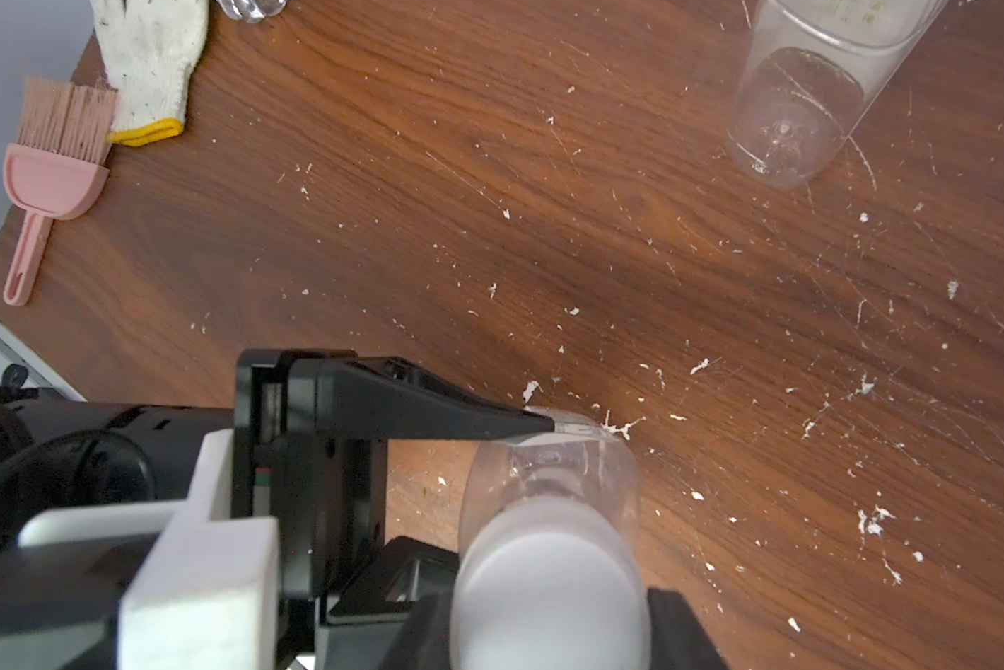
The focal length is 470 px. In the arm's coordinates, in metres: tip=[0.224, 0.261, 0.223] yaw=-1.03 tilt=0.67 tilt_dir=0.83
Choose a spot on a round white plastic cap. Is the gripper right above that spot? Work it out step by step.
Round white plastic cap: at (549, 627)
Spot straight below the gripper: (532, 619)
Error right in the image ≈ 0.007 m
Error up in the image ≈ 0.003 m
Image right, in the arm's axes = (cos(yaw), sin(yaw)) = (cos(-1.03), sin(-1.03)) = (0.515, -0.857)
Image up, in the arm's axes = (-sin(yaw), cos(yaw)) = (0.857, 0.515)
Move = error right * image right + error up * image up = 0.007 * (0.515, -0.857) + 0.003 * (0.857, 0.515) = (0.006, -0.004) m
New position = tip + move = (0.224, 0.261) + (0.006, -0.004) = (0.230, 0.257) m
Distance to move = sqrt(0.006^2 + (-0.004)^2) = 0.007 m
Lined up (within 0.02 m)? 0.007 < 0.02, so yes
